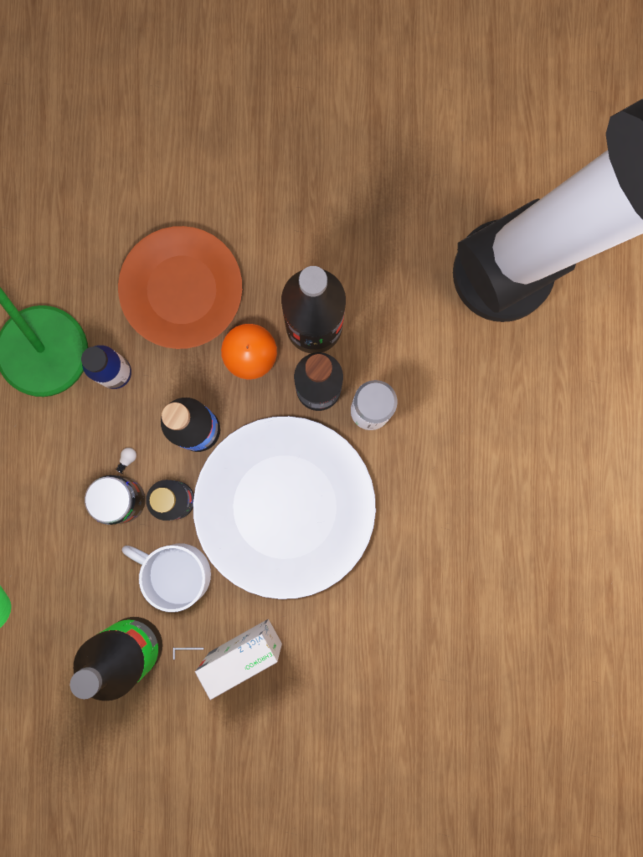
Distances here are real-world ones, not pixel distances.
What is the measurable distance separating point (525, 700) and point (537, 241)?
24.86 inches

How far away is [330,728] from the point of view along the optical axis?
55.58 inches

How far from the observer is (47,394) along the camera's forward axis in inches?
56.13

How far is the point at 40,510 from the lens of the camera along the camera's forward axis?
1430 millimetres

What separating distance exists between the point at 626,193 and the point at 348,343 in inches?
26.62

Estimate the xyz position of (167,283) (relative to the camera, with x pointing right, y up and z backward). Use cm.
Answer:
(-20.8, 19.5, -144.7)

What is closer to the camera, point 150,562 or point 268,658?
point 268,658

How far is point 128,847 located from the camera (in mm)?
1401

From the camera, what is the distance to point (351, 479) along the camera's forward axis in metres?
1.420

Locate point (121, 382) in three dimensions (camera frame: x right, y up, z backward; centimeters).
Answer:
(-26.3, 6.0, -141.4)

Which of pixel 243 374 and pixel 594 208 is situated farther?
pixel 243 374

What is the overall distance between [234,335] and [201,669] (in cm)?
42.4

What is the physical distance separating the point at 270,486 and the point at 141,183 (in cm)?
44.8

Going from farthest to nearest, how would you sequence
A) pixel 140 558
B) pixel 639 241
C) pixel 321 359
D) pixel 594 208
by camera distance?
pixel 639 241 → pixel 140 558 → pixel 321 359 → pixel 594 208

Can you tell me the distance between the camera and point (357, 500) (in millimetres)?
1418

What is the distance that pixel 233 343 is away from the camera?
1.382m

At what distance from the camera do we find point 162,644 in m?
1.412

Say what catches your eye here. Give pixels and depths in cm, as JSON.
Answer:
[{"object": "bottle", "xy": [115, 659], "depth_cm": 119.8}]
